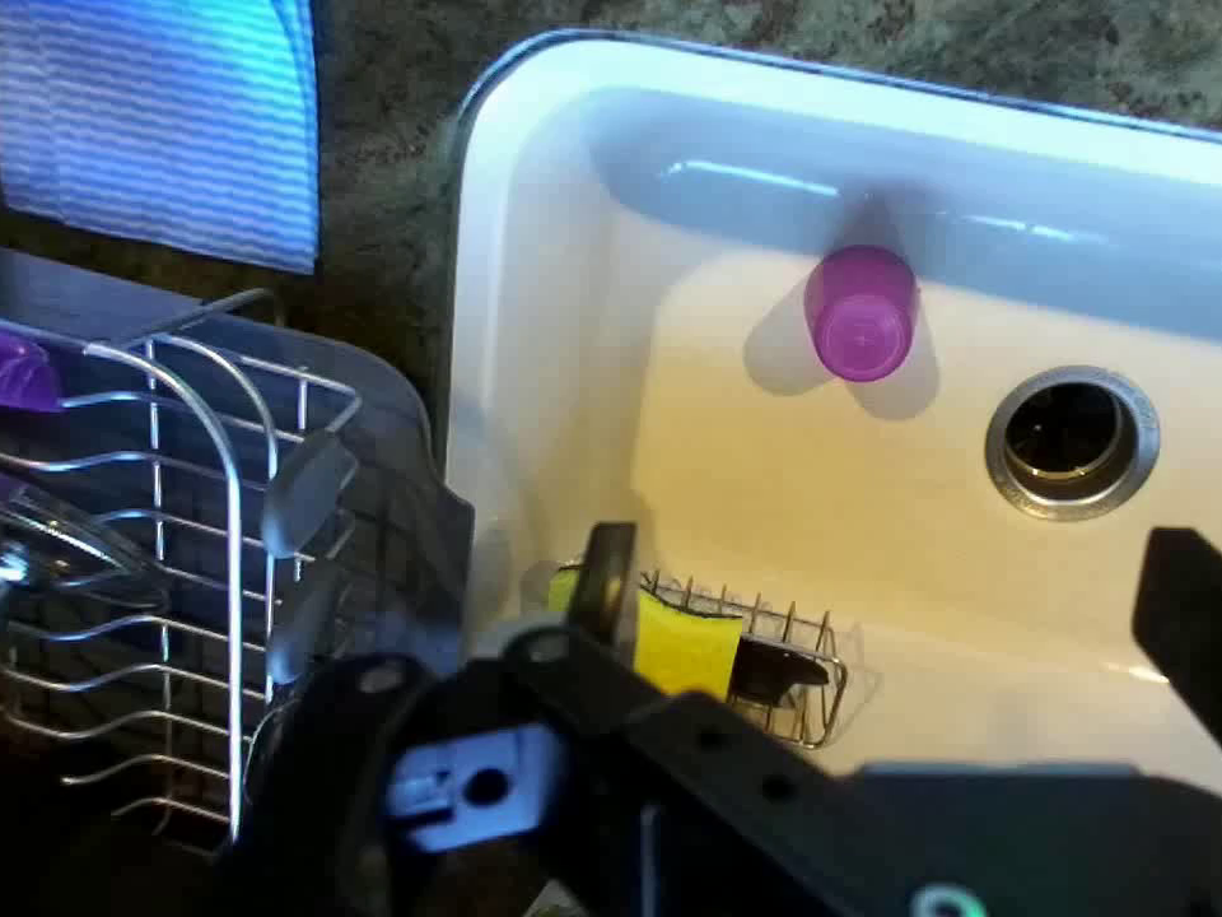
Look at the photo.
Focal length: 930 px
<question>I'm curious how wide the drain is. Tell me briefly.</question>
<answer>That'd be about 4.4 in.</answer>
